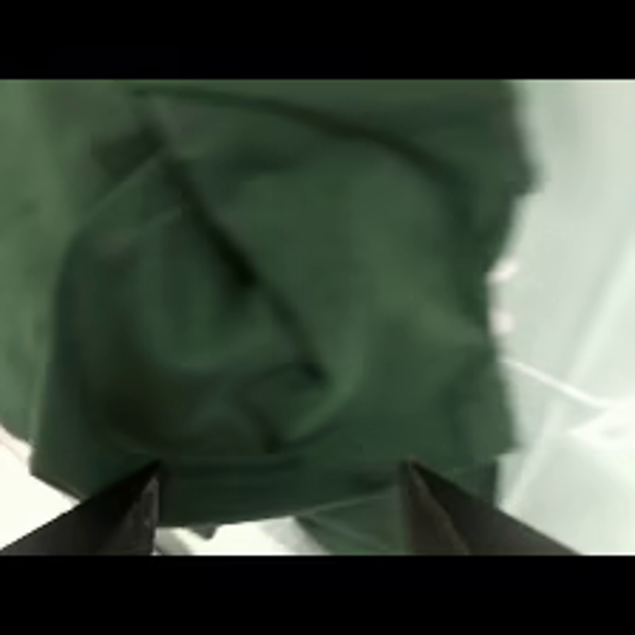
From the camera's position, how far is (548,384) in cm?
22.0

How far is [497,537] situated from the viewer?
5.52 inches

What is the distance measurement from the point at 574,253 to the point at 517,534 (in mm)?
105

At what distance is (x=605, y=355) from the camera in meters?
0.208

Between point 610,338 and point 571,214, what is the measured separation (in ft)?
0.136

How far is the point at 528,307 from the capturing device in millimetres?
218

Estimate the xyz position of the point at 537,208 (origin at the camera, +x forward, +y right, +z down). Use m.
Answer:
(0.208, 0.084, -0.046)

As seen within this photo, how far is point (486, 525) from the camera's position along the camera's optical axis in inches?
5.77

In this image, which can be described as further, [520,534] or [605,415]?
[605,415]

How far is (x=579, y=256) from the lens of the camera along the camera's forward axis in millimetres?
205

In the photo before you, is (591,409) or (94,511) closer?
(94,511)

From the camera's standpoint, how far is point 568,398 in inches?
8.58

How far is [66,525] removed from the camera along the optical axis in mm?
145

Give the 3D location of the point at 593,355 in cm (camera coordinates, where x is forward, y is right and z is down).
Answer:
(21.0, 10.3, 0.1)

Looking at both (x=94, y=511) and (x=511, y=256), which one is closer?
(x=94, y=511)

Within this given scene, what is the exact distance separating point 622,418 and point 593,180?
0.249 ft

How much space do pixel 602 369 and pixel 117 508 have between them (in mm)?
156

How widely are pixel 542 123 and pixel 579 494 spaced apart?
12.4 centimetres

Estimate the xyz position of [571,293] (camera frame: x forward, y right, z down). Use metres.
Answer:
(0.210, 0.095, -0.019)

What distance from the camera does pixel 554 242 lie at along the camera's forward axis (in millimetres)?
208
